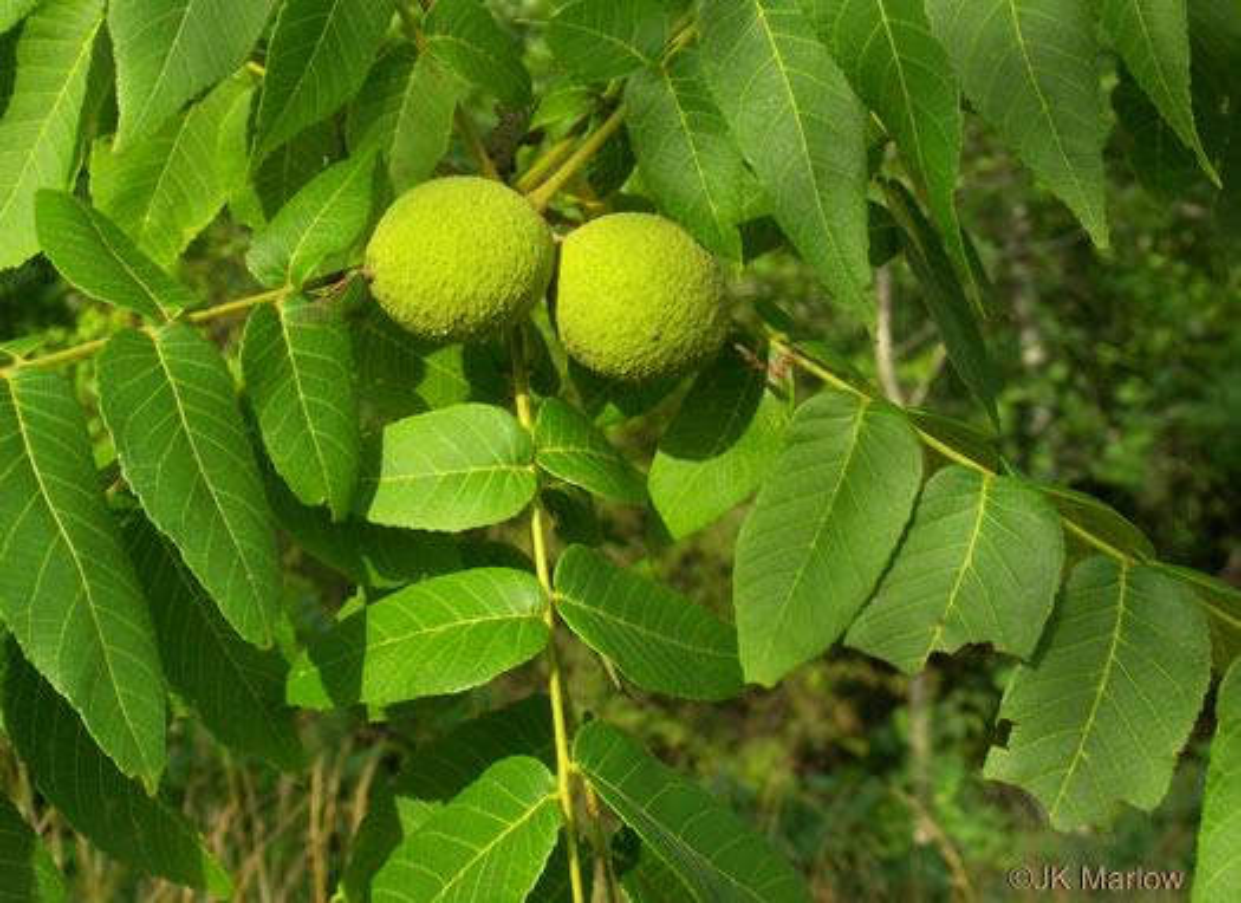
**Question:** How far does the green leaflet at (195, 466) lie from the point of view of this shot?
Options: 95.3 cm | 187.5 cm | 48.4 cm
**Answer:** 48.4 cm

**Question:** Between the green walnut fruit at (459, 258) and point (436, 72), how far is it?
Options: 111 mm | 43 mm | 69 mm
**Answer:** 69 mm

